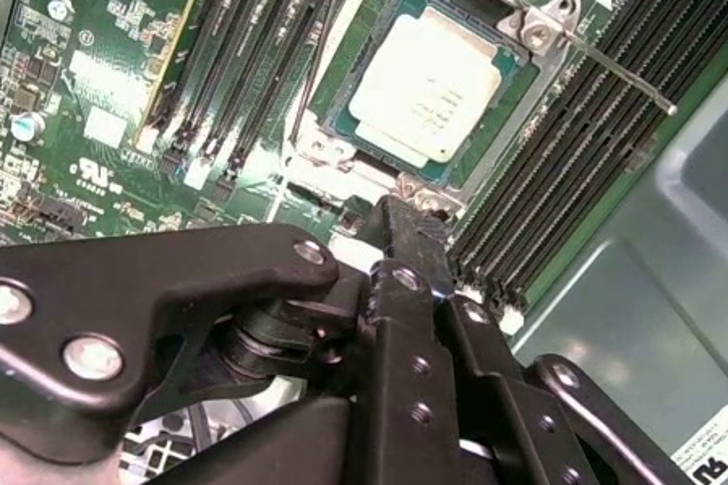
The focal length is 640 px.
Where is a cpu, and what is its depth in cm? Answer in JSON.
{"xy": [430, 83], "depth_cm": 21.9}
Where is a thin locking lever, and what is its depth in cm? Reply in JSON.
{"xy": [621, 73], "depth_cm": 22.3}
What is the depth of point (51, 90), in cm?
22.8
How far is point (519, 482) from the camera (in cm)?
8.5
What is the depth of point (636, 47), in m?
0.219
